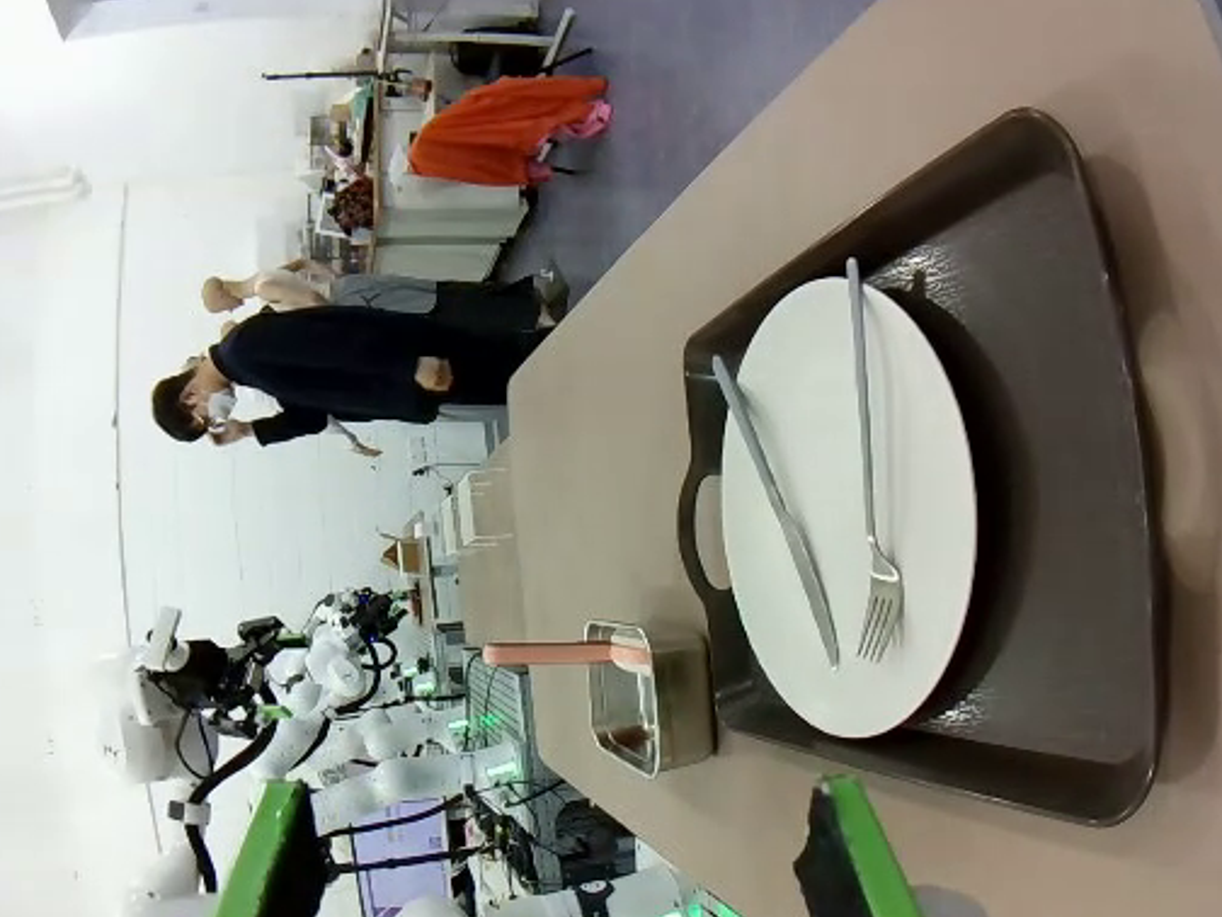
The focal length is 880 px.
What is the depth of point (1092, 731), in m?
0.330
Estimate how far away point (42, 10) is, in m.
2.714
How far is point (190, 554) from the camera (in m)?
3.813
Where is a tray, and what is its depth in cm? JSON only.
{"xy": [1043, 714], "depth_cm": 36.0}
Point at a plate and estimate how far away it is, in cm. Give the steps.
Location: (796, 374)
Opposite edges: (849, 314), (849, 736)
Size in the image = 736 - 314 = 422 px
Physical size ≈ 23.8 cm
Distance from the camera = focal length · physical size / size in the image = 880 · 23.8 / 422 = 49.6 cm
